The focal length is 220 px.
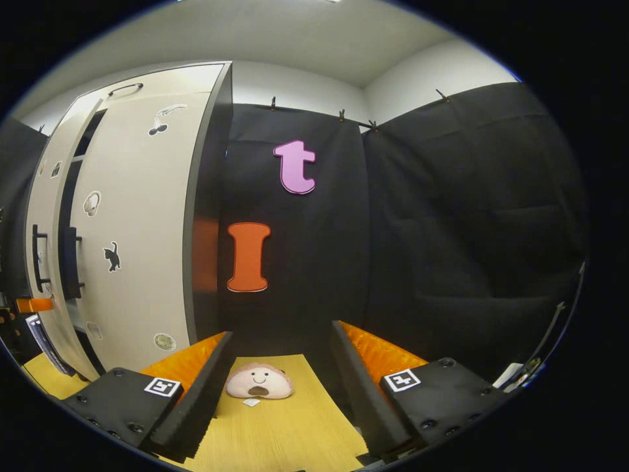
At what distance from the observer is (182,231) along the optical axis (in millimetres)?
293

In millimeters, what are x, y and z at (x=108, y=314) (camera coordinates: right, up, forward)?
(-387, -175, 224)

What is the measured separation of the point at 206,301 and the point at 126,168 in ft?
1.24

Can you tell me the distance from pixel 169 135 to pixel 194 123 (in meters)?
0.05

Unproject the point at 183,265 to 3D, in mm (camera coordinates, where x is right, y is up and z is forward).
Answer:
(-213, -55, 293)

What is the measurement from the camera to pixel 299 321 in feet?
2.77

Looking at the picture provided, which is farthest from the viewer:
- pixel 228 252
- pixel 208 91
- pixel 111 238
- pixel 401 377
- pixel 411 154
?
pixel 411 154

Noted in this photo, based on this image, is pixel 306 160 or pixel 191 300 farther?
pixel 306 160

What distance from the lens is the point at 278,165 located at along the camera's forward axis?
0.85 m

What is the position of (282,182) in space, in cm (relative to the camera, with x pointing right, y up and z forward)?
(-12.8, 25.6, 84.7)

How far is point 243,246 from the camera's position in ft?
2.55

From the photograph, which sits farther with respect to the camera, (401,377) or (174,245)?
(174,245)

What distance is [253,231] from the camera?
0.80 m

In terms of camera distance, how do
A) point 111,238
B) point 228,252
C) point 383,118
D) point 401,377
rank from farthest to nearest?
point 383,118 → point 228,252 → point 111,238 → point 401,377

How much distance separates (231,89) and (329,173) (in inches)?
23.52

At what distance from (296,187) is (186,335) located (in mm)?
747

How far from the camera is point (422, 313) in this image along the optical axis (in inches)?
29.31

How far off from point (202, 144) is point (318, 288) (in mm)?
760

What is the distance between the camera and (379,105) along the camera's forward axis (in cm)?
145.5

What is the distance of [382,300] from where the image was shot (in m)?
0.90

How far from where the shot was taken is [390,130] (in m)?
0.93

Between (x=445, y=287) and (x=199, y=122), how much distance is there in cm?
96.4

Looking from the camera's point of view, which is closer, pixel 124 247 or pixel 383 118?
pixel 124 247
